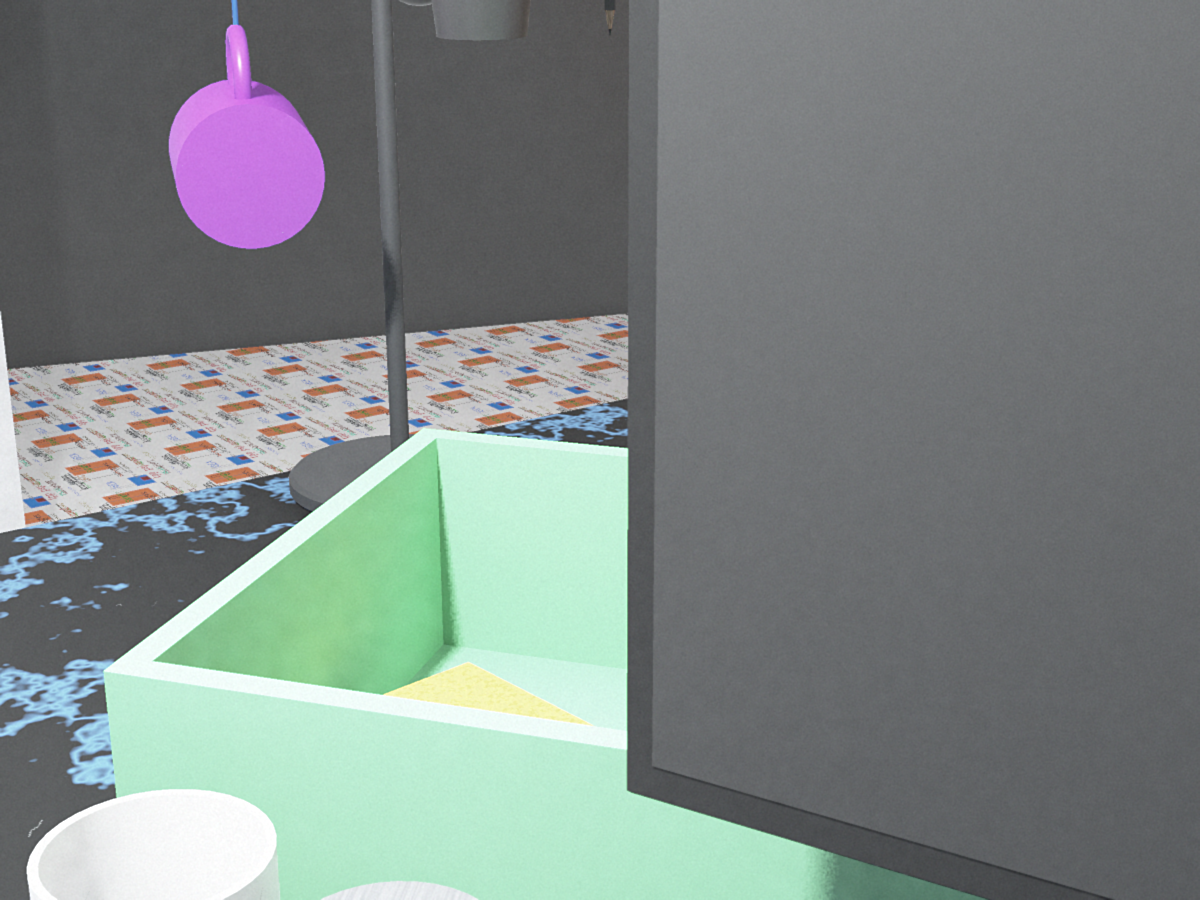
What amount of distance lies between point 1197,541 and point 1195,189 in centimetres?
8.3

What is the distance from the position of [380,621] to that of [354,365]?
2.845 meters

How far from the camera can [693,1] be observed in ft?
1.415

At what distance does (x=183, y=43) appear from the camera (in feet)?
11.615

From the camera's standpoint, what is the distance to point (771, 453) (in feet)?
1.496

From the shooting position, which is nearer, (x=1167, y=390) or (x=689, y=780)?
(x=1167, y=390)

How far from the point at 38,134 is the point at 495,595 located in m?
2.902

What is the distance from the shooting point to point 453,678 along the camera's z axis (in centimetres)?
80.4

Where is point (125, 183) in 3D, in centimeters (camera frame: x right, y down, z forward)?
(-98.8, -55.5, 358.6)

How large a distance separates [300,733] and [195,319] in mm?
3224

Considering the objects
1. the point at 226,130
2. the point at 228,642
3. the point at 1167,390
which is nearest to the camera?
the point at 1167,390

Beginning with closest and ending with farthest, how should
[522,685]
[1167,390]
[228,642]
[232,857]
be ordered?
[1167,390], [232,857], [228,642], [522,685]

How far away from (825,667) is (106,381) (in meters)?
3.257

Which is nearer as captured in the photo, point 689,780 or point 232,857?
point 689,780

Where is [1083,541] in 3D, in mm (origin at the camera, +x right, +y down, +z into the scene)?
(117, 22, 418)

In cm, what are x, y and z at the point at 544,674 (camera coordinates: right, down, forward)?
(-2.9, 11.6, 89.1)

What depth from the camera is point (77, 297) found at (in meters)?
3.624

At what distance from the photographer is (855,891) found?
56.6 centimetres

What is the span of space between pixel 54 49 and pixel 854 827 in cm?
333.1

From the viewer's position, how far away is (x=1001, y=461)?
0.423 metres

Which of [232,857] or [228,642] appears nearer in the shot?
[232,857]

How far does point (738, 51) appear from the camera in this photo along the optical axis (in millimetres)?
429

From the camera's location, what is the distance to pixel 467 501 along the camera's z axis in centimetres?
89.4
